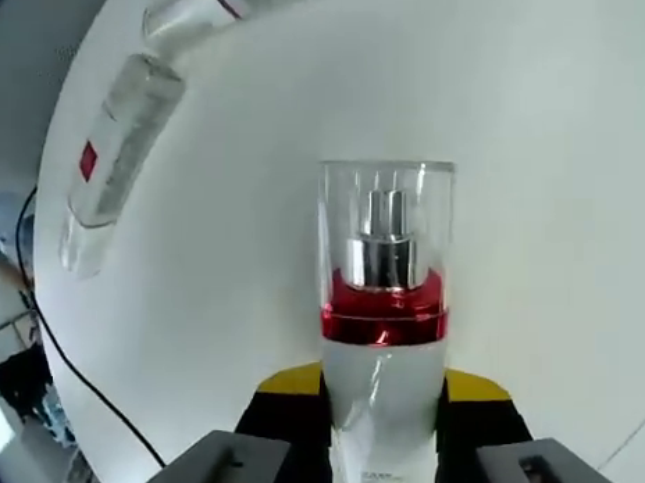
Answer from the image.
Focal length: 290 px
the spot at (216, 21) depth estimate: 0.093 meters
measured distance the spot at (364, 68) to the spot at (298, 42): 0.031 meters
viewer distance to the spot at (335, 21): 0.096 meters
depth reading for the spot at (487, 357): 0.112 meters
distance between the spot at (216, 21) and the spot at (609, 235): 0.203 meters
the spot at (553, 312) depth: 0.101 meters
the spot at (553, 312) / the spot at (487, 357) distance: 0.038 meters
